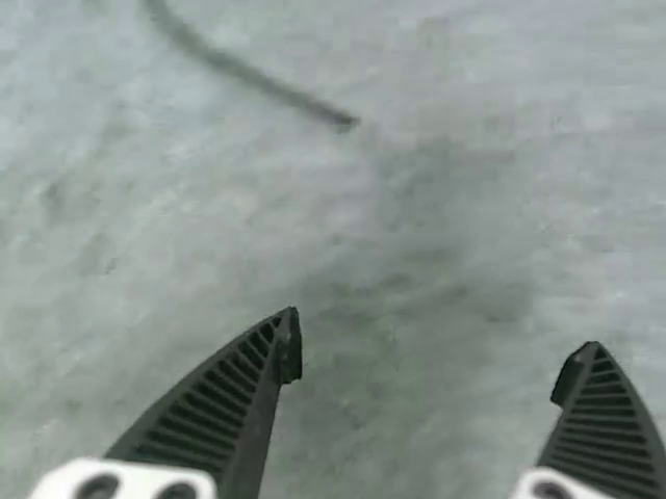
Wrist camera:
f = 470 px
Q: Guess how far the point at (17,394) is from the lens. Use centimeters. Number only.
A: 14.3
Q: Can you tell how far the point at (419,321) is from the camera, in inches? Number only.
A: 6.7
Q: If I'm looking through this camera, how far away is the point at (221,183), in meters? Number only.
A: 0.170
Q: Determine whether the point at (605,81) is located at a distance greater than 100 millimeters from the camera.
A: Yes.
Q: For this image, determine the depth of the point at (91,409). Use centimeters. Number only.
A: 14.5
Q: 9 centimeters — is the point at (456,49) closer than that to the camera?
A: No.
